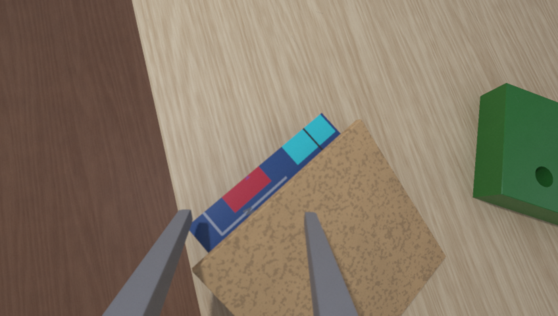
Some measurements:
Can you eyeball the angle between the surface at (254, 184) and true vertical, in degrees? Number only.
90
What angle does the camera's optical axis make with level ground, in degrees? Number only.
73
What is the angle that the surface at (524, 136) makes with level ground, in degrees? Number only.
0
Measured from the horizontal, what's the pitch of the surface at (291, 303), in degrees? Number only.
18
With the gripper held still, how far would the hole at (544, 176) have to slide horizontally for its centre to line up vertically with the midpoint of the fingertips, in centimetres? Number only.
24.4
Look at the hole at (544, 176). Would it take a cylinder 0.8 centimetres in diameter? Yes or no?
Yes
